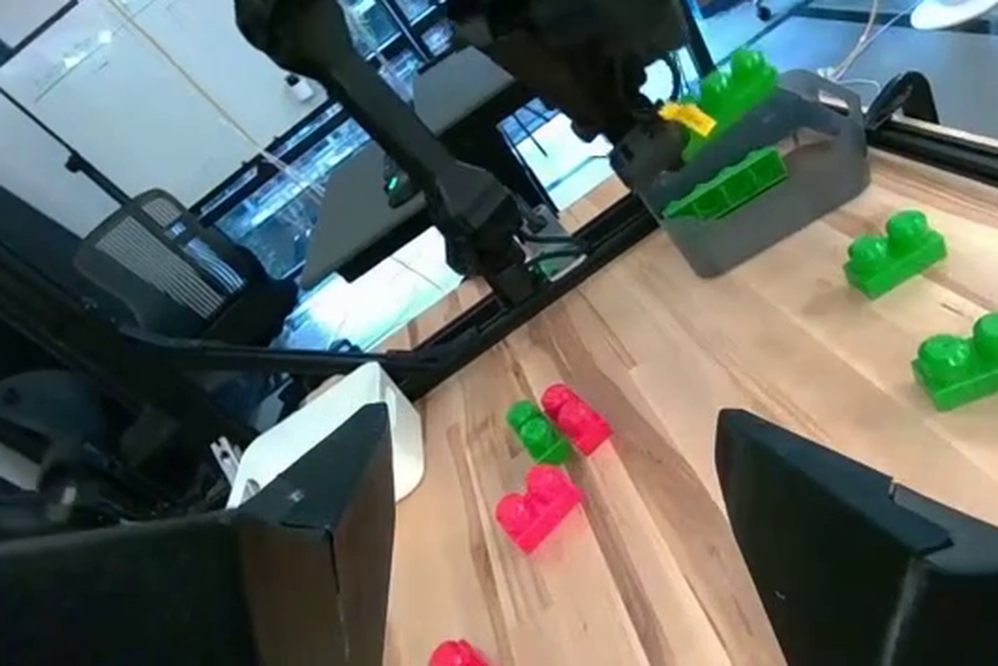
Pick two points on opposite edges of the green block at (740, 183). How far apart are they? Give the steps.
True span ≈ 9.5 cm
Edge pixels: (685, 217), (781, 158)
Apparent span = √((781 − 685)² + (217 − 158)²) = 113 px
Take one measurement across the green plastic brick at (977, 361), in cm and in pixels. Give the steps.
True span ≈ 3.5 cm
Edge pixels: (968, 338), (990, 394)
Apparent span = √((990 − 968)² + (394 − 338)²) = 60 px
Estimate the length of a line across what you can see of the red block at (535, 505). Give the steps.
True span ≈ 6.2 cm
Edge pixels: (507, 534), (566, 475)
Apparent span = √((566 − 507)² + (534 − 475)²) = 83 px
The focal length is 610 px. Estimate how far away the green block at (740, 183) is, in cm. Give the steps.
Distance = focal length × true span / apparent span = 610 × 9.5 / 113 = 51.3 cm
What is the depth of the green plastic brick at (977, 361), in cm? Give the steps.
Distance = focal length × true span / apparent span = 610 × 3.5 / 60 = 35.6 cm
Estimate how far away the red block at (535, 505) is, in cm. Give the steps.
Distance = focal length × true span / apparent span = 610 × 6.2 / 83 = 45.6 cm
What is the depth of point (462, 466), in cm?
59.0
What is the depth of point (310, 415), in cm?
66.9
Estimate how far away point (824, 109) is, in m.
0.595
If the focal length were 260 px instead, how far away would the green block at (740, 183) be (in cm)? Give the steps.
Distance = focal length × true span / apparent span = 260 × 9.5 / 113 = 21.9 cm
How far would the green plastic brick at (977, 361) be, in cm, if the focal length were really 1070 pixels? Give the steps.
Distance = focal length × true span / apparent span = 1070 × 3.5 / 60 = 62.4 cm
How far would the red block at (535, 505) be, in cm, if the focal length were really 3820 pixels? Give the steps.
Distance = focal length × true span / apparent span = 3820 × 6.2 / 83 = 285.3 cm
